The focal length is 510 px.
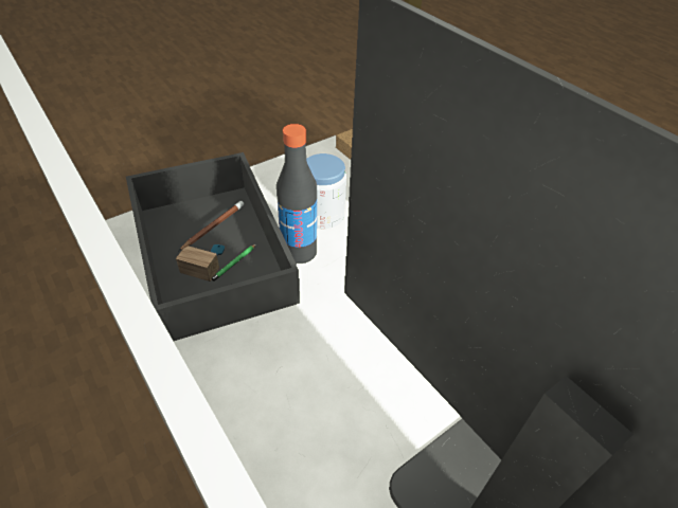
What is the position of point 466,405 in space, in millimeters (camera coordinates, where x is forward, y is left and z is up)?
(516, -129, -153)

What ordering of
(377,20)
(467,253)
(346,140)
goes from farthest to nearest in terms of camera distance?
(346,140) > (467,253) > (377,20)

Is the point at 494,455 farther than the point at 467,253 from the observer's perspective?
Yes

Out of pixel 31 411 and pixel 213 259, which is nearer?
pixel 213 259

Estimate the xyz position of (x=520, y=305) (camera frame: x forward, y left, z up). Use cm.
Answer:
(38.8, -13.8, -3.9)

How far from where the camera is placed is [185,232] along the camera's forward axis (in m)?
0.865

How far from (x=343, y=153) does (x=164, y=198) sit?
0.359 m

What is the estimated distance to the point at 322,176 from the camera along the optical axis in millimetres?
808

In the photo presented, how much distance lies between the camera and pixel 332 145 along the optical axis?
1058mm

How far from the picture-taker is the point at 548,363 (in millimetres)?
390

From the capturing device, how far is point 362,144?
0.471 meters

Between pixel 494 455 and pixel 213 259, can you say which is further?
pixel 213 259

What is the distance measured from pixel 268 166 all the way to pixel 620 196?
789 mm

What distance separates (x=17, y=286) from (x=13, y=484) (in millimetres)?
727

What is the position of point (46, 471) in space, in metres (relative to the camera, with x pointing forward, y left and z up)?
(1.369, 0.784, -0.582)

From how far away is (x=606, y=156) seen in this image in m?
0.281

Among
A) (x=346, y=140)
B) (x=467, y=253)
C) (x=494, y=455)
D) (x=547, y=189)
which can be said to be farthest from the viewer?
(x=346, y=140)

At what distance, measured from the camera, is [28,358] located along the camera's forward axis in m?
1.605

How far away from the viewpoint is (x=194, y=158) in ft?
7.709

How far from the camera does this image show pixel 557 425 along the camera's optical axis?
0.370 m

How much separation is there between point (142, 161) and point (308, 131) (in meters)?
0.792

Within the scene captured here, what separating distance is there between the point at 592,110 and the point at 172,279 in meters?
0.660

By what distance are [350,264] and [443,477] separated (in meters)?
0.269
